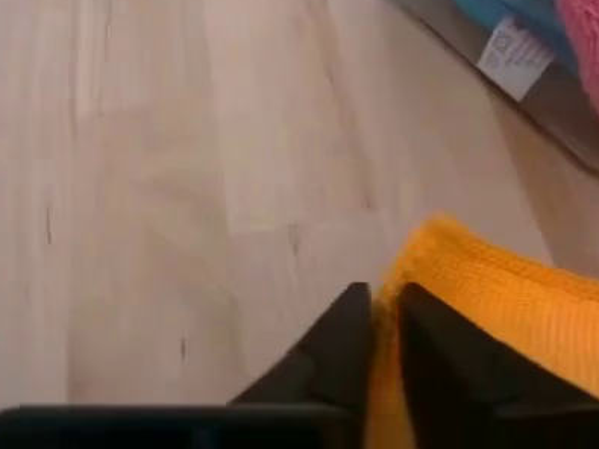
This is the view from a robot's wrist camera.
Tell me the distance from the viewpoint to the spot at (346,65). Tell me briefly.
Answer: The spot at (346,65) is at a depth of 17.1 centimetres.
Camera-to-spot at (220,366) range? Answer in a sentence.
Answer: As far as I can tell, the spot at (220,366) is 13.3 centimetres from the camera.
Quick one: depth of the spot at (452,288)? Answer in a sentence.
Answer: The spot at (452,288) appears at a camera distance of 12.7 centimetres.
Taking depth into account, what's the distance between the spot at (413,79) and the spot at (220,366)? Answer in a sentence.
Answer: As the crow flies, the spot at (413,79) to the spot at (220,366) is 11.1 centimetres.
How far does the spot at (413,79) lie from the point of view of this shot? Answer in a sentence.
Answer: From where the picture was taken, the spot at (413,79) is about 16.6 centimetres away.
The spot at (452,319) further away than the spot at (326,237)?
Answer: No
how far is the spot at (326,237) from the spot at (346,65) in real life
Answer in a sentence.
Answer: As the crow flies, the spot at (346,65) to the spot at (326,237) is 6.5 centimetres.
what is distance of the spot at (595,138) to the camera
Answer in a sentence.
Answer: In this image, the depth of the spot at (595,138) is roughly 14.2 centimetres.
